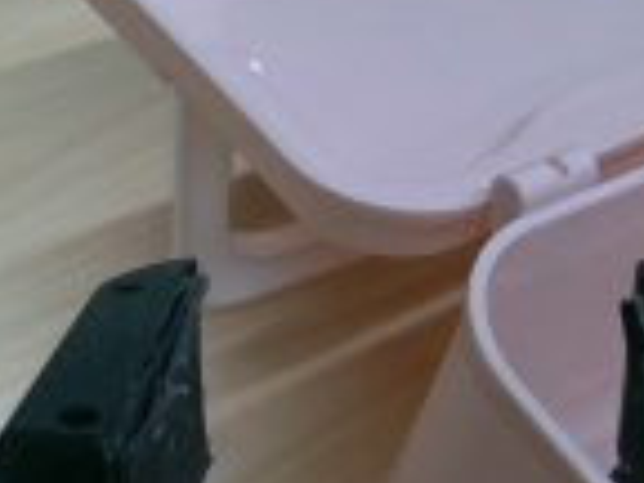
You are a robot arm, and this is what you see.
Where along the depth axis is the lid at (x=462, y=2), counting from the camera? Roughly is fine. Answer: 283 mm from the camera.
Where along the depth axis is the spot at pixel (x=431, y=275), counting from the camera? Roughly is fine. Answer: 329 mm from the camera.
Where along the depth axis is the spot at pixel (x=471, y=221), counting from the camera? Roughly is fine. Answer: 184 mm from the camera.
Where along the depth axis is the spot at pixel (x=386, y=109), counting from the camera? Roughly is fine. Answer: 238 mm from the camera.
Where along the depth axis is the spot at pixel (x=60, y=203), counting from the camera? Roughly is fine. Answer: 321 mm from the camera.
